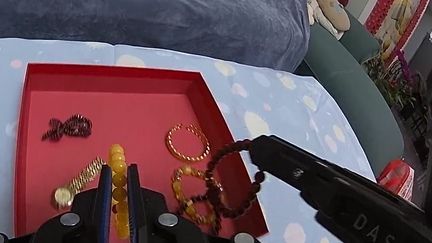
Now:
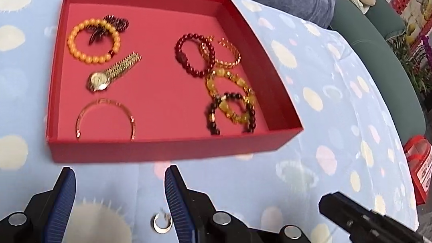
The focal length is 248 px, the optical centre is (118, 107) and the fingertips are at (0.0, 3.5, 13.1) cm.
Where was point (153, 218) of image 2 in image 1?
out of view
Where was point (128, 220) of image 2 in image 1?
out of view
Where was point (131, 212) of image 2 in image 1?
out of view
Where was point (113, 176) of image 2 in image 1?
out of view
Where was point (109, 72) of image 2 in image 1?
[73, 186]
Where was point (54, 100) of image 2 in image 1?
[20, 220]
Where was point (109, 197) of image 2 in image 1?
out of view
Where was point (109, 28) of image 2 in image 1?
[72, 130]
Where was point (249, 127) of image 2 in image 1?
[215, 229]
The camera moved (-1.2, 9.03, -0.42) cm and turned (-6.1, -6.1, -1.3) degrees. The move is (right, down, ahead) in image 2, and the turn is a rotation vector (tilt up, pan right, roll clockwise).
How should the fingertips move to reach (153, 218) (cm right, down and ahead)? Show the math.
Match in image 1: out of view, so can't triangulate
Depth by eye ≈ 18.8 cm
Right of the camera ≈ 2.8 cm
Down from the camera ≈ 9.2 cm
From the fingertips = (right, down, depth) - fingertips = (2.8, 9.2, 18.8) - (0.0, 3.5, 13.1) = (2.8, 5.7, 5.7) cm
Between the fingers? no
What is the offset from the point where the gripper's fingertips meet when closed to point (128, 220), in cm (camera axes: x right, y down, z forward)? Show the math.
Match in image 1: out of view, so can't triangulate
Depth by eye ≈ 18.5 cm
Right of the camera ≈ 0.7 cm
Down from the camera ≈ 9.1 cm
From the fingertips = (right, down, depth) - fingertips = (0.7, 9.1, 18.5) - (0.0, 3.5, 13.1) = (0.7, 5.6, 5.4) cm
Between the fingers? no
